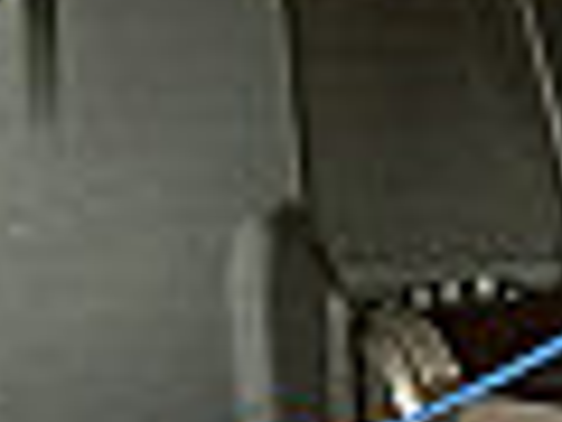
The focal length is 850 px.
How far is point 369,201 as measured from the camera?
0.480 meters

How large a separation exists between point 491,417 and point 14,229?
0.740ft

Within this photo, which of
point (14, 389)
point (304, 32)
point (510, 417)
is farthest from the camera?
point (304, 32)

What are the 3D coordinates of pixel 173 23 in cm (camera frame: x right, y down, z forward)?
(-5.5, -9.5, 42.5)

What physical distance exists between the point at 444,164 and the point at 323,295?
0.435 feet

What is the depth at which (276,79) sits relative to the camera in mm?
433

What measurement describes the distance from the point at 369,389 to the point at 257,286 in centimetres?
7.4

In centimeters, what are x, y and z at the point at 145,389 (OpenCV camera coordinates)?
(-6.4, 8.3, 40.7)

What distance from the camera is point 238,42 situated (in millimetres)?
432

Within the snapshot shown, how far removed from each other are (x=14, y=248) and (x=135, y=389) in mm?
87

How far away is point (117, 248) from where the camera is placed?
0.407 metres

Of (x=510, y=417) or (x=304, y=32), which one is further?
(x=304, y=32)

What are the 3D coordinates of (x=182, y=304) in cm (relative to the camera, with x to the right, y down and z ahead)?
(-4.7, 4.4, 41.1)

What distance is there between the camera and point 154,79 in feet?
1.373

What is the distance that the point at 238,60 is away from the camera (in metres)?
0.431

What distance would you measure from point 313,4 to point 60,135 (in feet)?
0.572

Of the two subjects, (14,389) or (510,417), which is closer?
(510,417)

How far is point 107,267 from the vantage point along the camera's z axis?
405 millimetres

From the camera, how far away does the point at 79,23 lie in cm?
41.3

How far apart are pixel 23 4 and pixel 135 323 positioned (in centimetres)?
16.4

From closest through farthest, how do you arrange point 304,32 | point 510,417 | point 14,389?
point 510,417 < point 14,389 < point 304,32

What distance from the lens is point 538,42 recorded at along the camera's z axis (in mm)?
542
